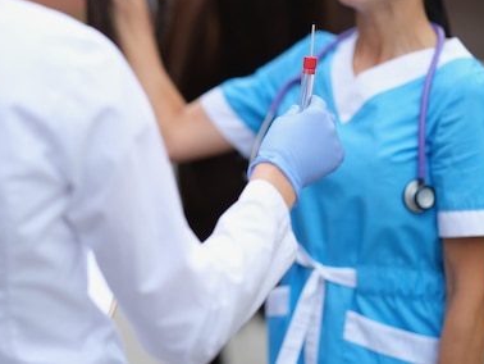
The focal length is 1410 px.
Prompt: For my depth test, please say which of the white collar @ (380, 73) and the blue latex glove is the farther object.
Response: In terms of distance to the camera, between the white collar @ (380, 73) and the blue latex glove the larger belongs to the white collar.

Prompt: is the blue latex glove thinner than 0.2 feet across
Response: nope

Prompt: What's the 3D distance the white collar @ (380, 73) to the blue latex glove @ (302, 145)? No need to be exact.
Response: The blue latex glove @ (302, 145) lies at a distance from the white collar @ (380, 73) of about 1 foot.

